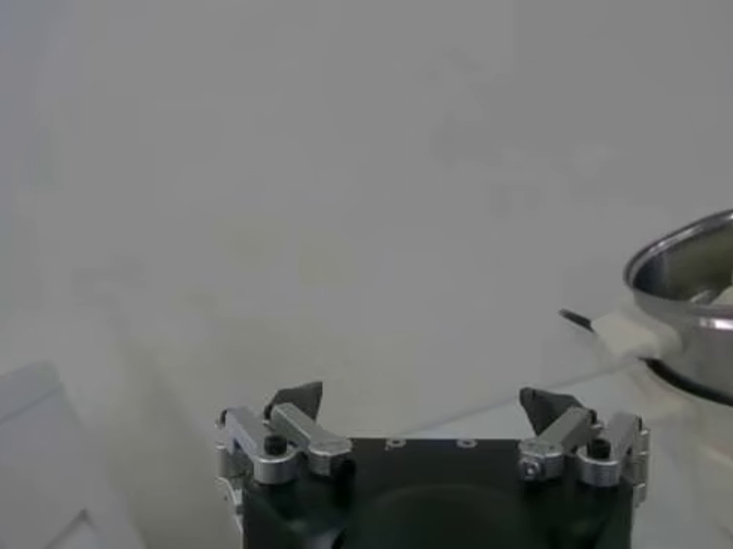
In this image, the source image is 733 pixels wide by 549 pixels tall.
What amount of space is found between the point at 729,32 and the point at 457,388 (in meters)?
0.588

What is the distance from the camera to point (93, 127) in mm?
679

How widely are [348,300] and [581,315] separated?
0.335m

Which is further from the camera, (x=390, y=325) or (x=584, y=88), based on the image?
(x=390, y=325)

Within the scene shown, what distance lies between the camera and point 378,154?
65.8 cm

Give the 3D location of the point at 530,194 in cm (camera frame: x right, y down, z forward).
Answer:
(22.3, -10.8, 65.2)

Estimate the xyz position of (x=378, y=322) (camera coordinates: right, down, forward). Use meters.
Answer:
(0.018, 0.070, 0.716)

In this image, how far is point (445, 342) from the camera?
71.4 cm

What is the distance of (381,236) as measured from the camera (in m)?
0.685

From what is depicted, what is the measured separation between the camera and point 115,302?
73.9 centimetres

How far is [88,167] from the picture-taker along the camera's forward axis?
0.692 m

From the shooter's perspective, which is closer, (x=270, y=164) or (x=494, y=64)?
(x=494, y=64)

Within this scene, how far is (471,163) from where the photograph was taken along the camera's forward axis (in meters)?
0.650

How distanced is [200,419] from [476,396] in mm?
430

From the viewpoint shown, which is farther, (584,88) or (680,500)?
(584,88)

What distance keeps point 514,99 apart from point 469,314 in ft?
0.974

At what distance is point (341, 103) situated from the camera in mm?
646

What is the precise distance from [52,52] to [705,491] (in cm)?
87.8

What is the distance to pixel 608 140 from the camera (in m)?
0.626

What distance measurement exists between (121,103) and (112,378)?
1.324 feet

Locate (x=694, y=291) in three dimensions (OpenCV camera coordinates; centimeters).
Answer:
(33.0, 1.7, 47.1)
